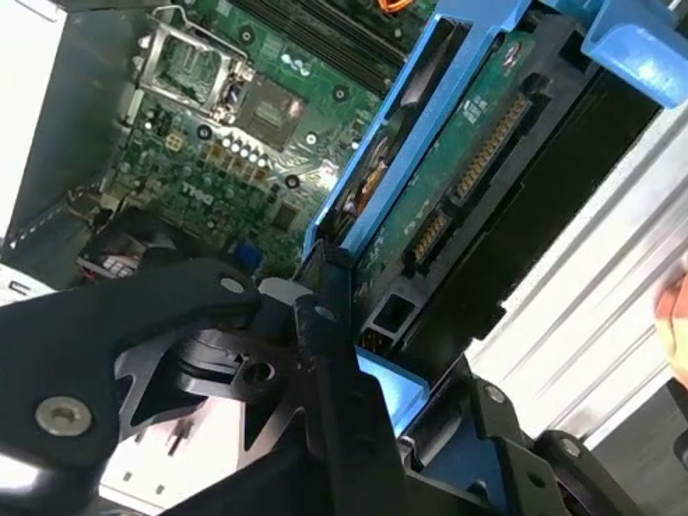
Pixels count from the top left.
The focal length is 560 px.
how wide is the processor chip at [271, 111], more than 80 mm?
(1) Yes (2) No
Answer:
(2) No
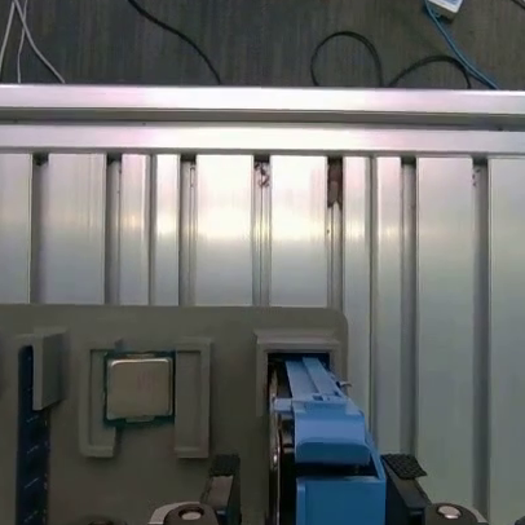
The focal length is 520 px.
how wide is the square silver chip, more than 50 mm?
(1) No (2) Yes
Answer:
(1) No
